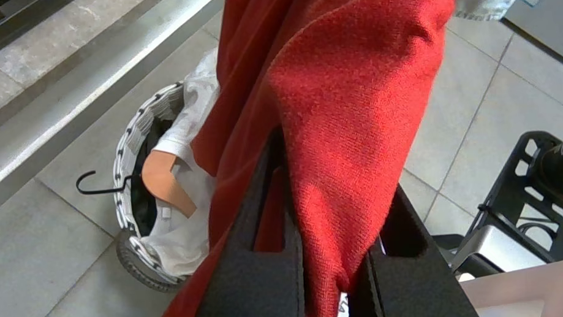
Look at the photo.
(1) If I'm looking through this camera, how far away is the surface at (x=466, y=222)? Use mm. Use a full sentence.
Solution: The camera sees the surface at (x=466, y=222) at a depth of 1155 mm.
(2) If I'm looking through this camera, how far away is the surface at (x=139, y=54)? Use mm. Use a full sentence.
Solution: The camera sees the surface at (x=139, y=54) at a depth of 992 mm.
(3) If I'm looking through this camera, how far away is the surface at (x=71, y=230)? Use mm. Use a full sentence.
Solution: The camera sees the surface at (x=71, y=230) at a depth of 889 mm.
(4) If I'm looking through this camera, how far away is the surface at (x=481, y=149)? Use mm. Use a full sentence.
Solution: The camera sees the surface at (x=481, y=149) at a depth of 1266 mm.
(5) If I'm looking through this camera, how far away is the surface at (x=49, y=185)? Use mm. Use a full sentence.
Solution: The camera sees the surface at (x=49, y=185) at a depth of 914 mm.
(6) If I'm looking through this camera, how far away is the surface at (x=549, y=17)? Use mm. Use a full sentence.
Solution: The camera sees the surface at (x=549, y=17) at a depth of 1394 mm.
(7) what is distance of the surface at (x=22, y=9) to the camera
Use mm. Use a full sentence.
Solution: The surface at (x=22, y=9) appears at a camera distance of 712 mm.
